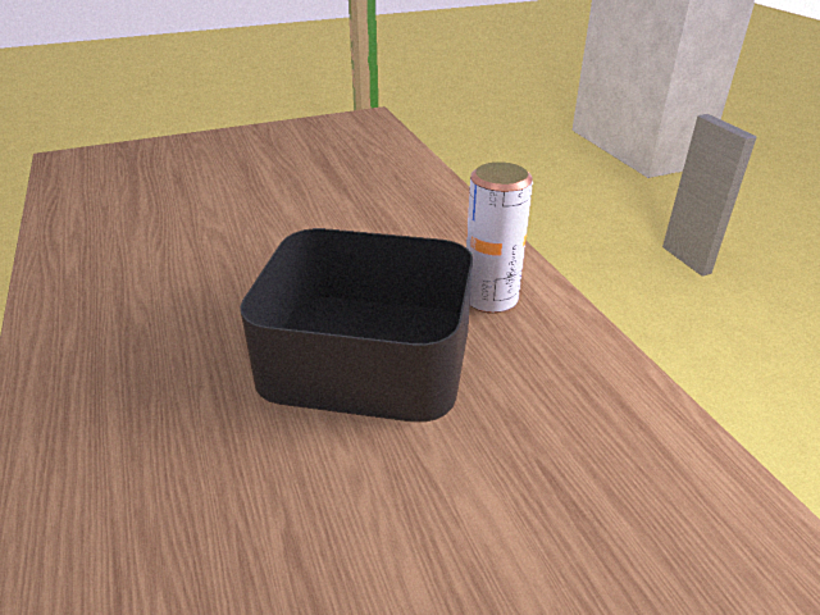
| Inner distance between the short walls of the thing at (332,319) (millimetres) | 167 |
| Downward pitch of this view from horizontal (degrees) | 36 |
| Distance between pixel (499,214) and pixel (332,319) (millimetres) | 182 |
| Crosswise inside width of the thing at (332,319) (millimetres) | 146 |
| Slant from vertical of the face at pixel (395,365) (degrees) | 0 |
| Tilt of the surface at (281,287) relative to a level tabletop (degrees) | 90 |
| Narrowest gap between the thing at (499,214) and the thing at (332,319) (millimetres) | 16 |
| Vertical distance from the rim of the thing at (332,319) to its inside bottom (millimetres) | 76 |
